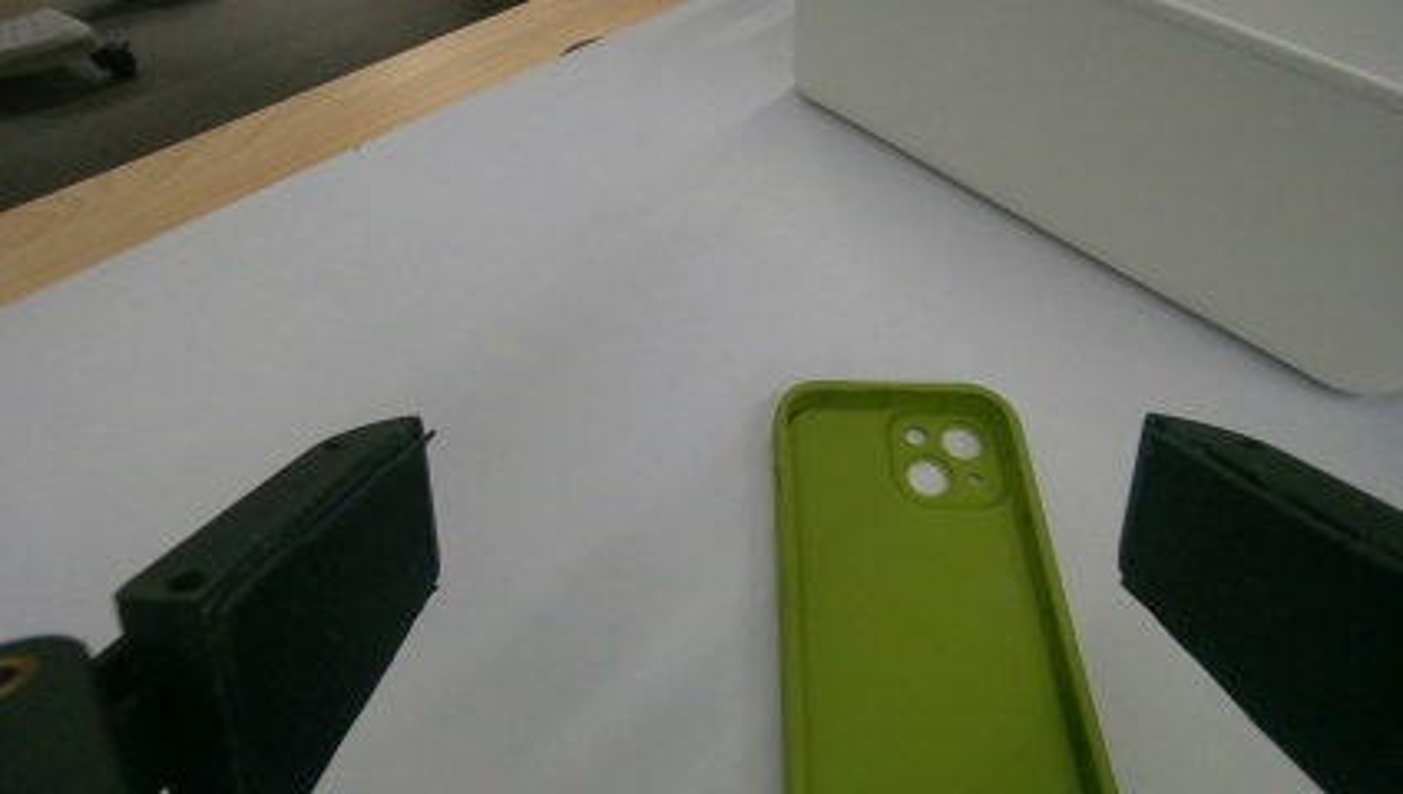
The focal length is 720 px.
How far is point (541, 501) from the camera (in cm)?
21.8
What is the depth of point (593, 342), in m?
0.254
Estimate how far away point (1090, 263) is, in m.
0.275
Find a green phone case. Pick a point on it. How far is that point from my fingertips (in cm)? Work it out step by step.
Where the fingertips would meet: at (764, 443), depth: about 11.4 cm
Green phone case: at (924, 597), depth: about 19.7 cm
Forward = object depth - fingertip depth = 19.7 - 11.4 = 8.3 cm
Right of the fingertips: about 5.1 cm
Down from the fingertips: about 4.8 cm
Straight-line distance = sqrt(forward^2 + right^2 + down^2) = sqrt(8.3^2 + 5.1^2 + 4.8^2) = 10.9 cm
